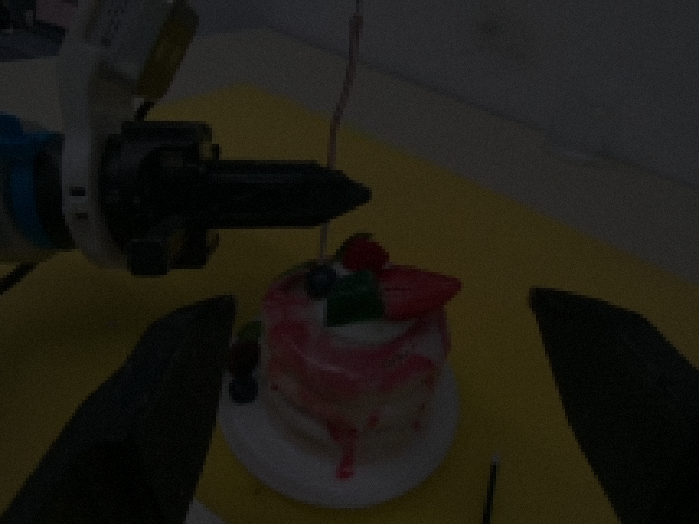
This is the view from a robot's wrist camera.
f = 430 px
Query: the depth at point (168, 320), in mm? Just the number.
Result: 79
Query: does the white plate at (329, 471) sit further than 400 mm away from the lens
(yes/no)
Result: No
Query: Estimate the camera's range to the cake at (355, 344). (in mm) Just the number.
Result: 162
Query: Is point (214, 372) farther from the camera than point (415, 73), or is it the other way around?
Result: point (415, 73)
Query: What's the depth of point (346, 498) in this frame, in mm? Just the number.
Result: 178
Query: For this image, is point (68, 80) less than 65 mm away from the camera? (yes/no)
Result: No
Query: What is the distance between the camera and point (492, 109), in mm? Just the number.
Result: 667
